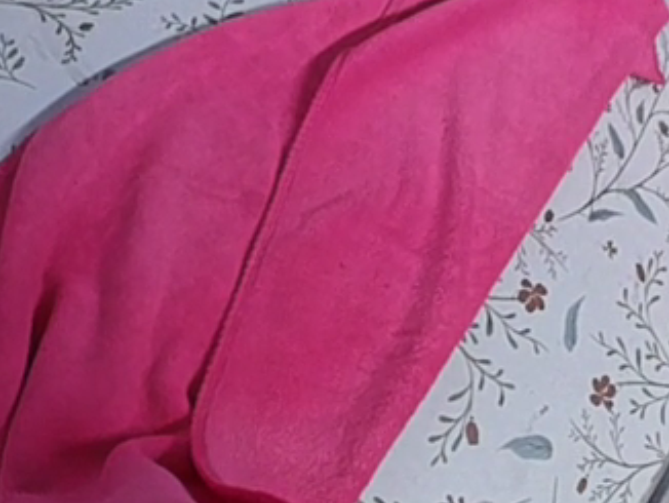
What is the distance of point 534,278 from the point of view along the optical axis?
34.1 centimetres

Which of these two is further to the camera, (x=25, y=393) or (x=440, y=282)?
(x=440, y=282)

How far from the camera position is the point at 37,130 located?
256 mm

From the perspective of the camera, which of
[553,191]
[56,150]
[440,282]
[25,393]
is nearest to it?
[25,393]

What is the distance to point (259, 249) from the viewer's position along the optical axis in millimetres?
278

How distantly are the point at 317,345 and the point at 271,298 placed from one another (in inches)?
1.02

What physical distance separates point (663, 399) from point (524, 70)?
196mm

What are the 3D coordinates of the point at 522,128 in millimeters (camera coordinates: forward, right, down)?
(366, 102, -66)

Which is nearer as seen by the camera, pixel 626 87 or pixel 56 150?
pixel 56 150

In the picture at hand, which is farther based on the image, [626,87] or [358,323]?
[626,87]

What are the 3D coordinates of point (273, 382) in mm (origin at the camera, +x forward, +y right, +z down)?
(262, -23, 50)

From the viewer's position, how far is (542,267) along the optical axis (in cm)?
34.5

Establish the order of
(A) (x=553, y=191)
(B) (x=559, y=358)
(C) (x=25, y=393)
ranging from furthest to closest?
1. (A) (x=553, y=191)
2. (B) (x=559, y=358)
3. (C) (x=25, y=393)

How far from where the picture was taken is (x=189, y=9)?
31.6 centimetres

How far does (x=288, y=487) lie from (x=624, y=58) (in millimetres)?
350

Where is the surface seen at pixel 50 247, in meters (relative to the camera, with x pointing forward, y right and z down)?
(0.240, -0.103, -0.002)

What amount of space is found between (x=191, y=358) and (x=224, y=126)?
4.02 inches

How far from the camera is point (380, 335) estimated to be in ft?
0.948

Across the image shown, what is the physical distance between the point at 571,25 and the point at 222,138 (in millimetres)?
250

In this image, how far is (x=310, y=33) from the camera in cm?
33.1

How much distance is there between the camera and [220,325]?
26.0 cm

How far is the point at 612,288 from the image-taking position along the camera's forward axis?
36.2cm

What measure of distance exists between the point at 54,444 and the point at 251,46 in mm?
196
